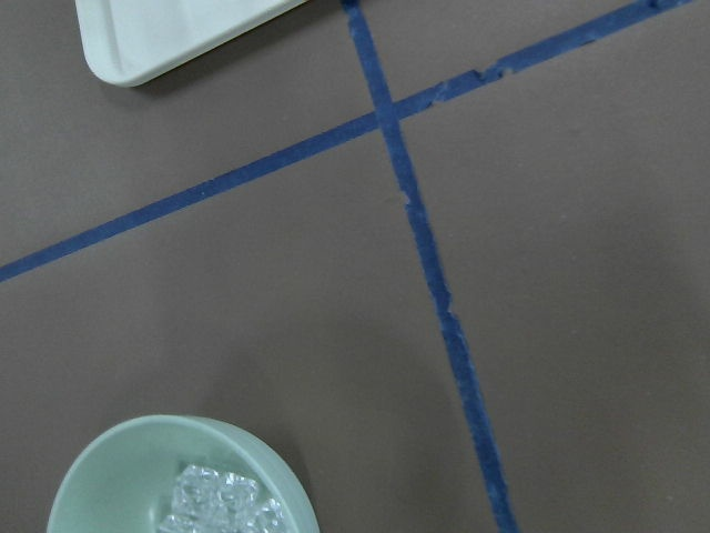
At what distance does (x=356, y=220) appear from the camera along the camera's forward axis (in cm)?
26.3

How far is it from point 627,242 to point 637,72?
7.6 centimetres

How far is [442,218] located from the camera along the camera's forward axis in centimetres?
24.9

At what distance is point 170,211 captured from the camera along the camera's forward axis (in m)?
0.302

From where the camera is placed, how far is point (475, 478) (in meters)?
0.234

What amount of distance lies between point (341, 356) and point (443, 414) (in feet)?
0.187

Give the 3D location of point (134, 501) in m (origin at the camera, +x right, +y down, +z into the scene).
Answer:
(-0.116, 0.123, 0.267)

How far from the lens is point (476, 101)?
249 mm

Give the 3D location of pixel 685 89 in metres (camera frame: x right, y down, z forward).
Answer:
(0.141, -0.075, 0.220)

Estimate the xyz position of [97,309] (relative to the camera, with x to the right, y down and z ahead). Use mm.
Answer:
(-158, 27, 313)

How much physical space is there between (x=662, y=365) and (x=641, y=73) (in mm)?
127

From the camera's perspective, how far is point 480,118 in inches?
9.74

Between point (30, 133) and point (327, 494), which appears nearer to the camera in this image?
point (327, 494)

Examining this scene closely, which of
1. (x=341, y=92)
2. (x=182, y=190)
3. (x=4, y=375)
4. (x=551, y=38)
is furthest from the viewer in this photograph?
(x=4, y=375)

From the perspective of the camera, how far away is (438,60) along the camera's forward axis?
0.843ft

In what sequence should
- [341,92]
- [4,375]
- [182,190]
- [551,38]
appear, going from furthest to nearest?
[4,375] → [182,190] → [341,92] → [551,38]

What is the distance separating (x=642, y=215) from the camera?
22.1 cm

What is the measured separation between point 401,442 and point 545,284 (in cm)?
10.0

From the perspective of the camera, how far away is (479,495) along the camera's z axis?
232 millimetres

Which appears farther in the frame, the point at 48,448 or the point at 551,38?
the point at 48,448

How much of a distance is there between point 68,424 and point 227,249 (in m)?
0.151

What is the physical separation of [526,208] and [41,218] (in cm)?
30.0

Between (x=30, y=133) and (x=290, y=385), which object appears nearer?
(x=290, y=385)
